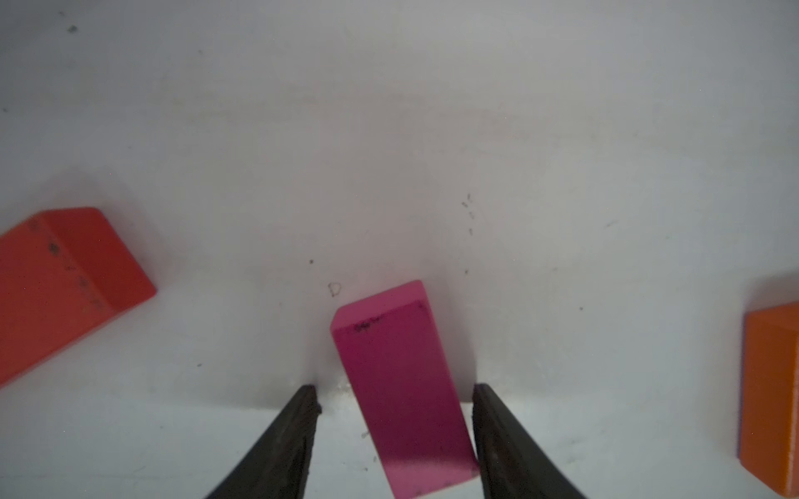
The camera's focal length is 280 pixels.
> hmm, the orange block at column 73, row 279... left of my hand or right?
left
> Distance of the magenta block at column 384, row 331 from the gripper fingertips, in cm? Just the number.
3.3
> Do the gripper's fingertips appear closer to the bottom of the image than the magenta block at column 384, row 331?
yes
